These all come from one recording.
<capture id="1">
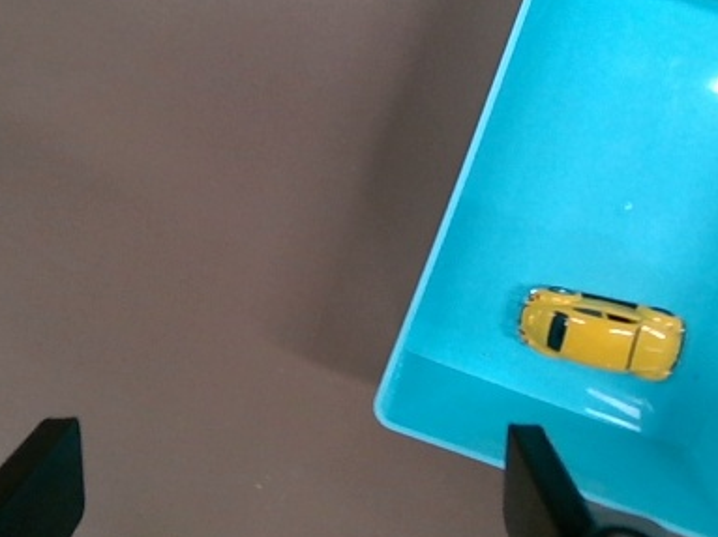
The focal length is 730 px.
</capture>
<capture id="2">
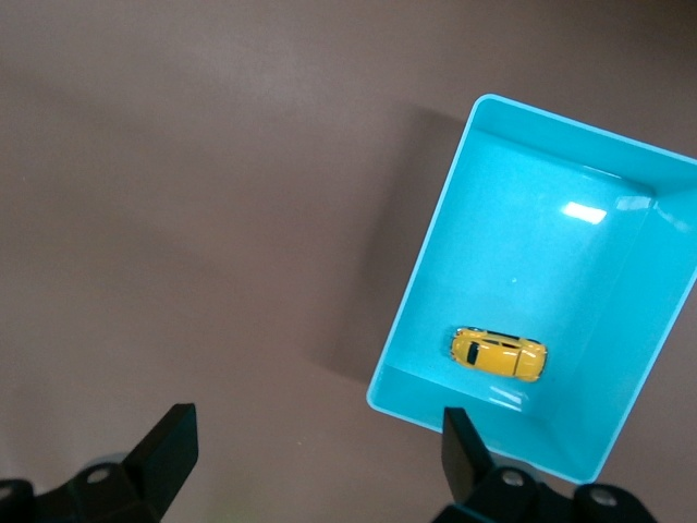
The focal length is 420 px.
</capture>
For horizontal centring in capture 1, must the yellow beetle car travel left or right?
left
